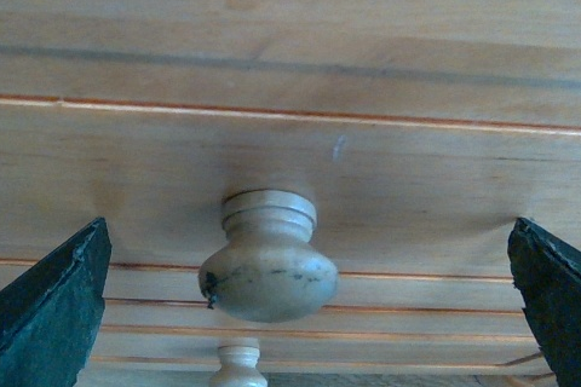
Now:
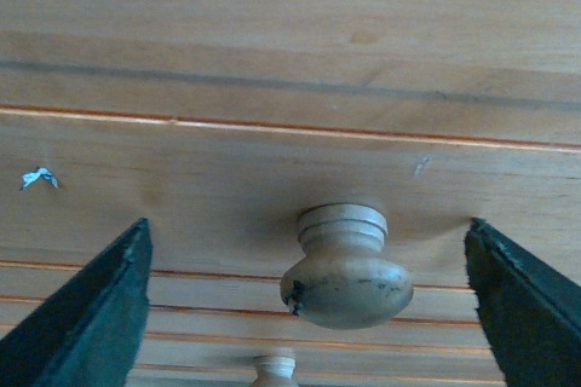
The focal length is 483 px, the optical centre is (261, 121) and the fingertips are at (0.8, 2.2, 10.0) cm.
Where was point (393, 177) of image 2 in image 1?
[312, 160]
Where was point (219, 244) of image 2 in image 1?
[149, 234]
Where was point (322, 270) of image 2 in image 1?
[235, 261]
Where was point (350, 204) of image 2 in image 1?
[272, 191]
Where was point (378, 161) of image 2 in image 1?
[291, 143]
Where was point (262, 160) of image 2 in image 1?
[163, 142]
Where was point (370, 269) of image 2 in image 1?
[286, 258]
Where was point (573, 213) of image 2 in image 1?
[510, 196]
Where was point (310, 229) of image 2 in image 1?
[232, 217]
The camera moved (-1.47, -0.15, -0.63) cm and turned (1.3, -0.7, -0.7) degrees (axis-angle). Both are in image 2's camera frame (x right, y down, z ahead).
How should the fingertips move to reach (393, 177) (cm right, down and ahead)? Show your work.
Same point in image 1: (312, 160)
Lens distortion: small
Without the rotation = (312, 160) rotated by (-1.3, 0.7, 0.7) degrees = (318, 172)
Parallax in x = 318 - 393 = -75 px
Pixels from centre = 318 - 261 = 57 px
Depth = (focal length × move right - pixels from centre × move ahead) / parallax = (483 × (-1.47) - 57 × (-0.63)) / (-75) = (-710.01 - (-35.91)) / (-75) = -674.1 / (-75) = 9.0 cm
Right of the camera = (x - centre x) × depth / focal length = (393 - 261) × 9.0 / 483 = 2.5 cm
Down from the camera = (y - centre y) × depth / focal length = (177 - 121) × 9.0 / 483 = 1.0 cm
Offset = (right, down, depth) - fingertips = (2.5, 1.0, 9.0) - (0.8, 2.2, 10.0) = (1.7, -1.2, -1.0) cm
Between the fingers? maybe
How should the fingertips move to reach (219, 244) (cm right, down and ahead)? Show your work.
Same point in image 1: (149, 234)
Lens distortion: small
Without the rotation = (149, 234) rotated by (-1.3, 0.7, 0.7) degrees = (153, 244)
Parallax in x = 153 - 219 = -66 px
Pixels from centre = 153 - 261 = -108 px
Depth = (focal length × move right - pixels from centre × move ahead) / parallax = (483 × (-1.47) - (-108) × (-0.63)) / (-66) = (-710.01 - 68.04) / (-66) = -778.05 / (-66) = 11.8 cm
Right of the camera = (x - centre x) × depth / focal length = (219 - 261) × 11.8 / 483 = -1.0 cm
Down from the camera = (y - centre y) × depth / focal length = (244 - 121) × 11.8 / 483 = 3.0 cm
Offset = (right, down, depth) - fingertips = (-1.0, 3.0, 11.8) - (0.8, 2.2, 10.0) = (-1.8, 0.8, 1.8) cm
Between the fingers? maybe
